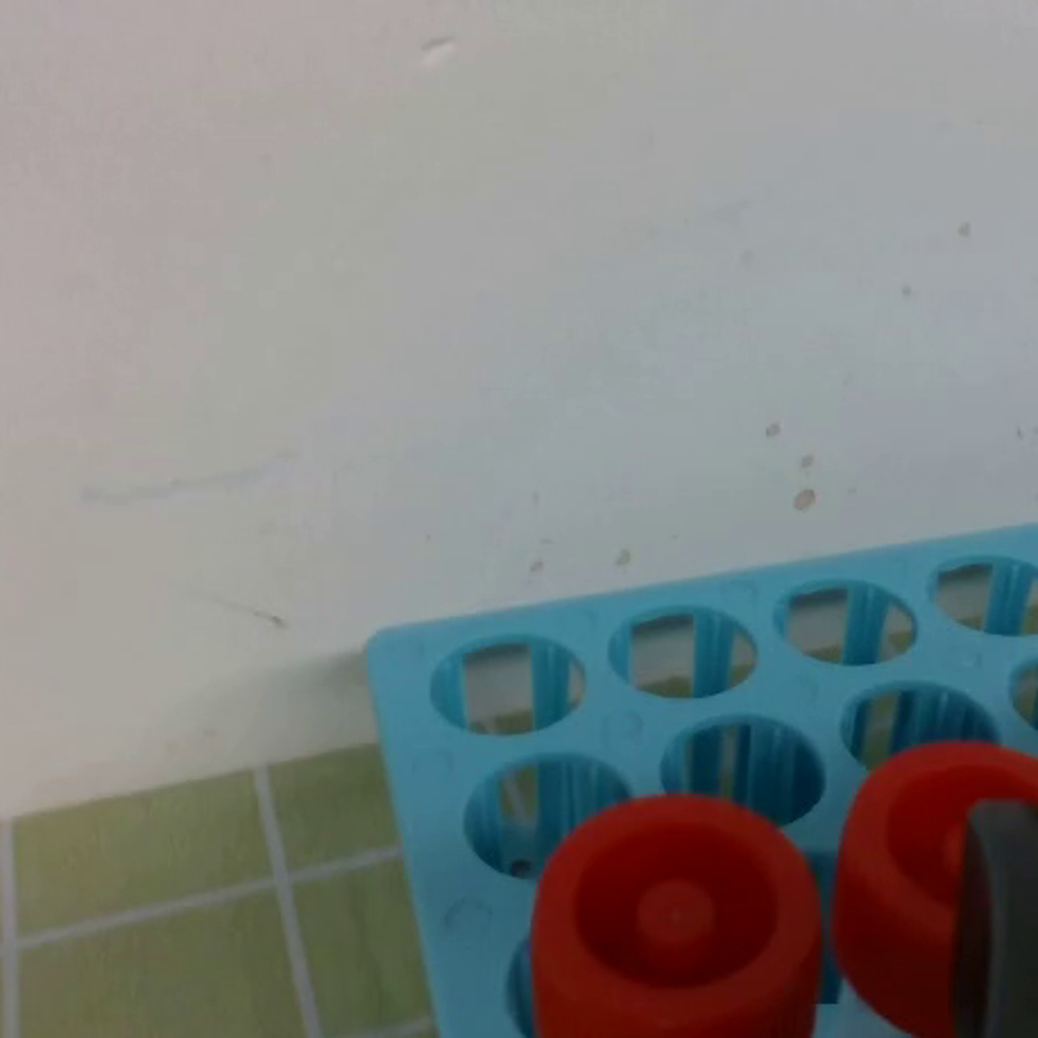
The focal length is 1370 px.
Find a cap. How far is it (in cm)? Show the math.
Location: (676, 912)
Edge pixels: (531, 941), (819, 941)
Size in pixels = 819 - 531 = 288 px
Real size ≈ 2.9 cm
Depth = focal length * real size / size in pixels = 1370 * 2.9 / 288 = 13.8 cm
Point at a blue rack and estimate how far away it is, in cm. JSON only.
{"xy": [755, 690], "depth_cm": 25.1}
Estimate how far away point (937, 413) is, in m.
0.32
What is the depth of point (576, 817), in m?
0.25
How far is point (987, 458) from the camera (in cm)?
32.8
